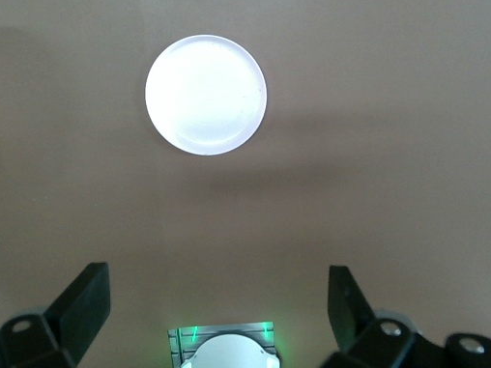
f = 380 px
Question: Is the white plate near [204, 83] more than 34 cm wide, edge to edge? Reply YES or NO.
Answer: NO

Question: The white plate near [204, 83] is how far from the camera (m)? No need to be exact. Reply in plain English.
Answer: Measured from the camera, the white plate near [204, 83] is 0.58 m away.

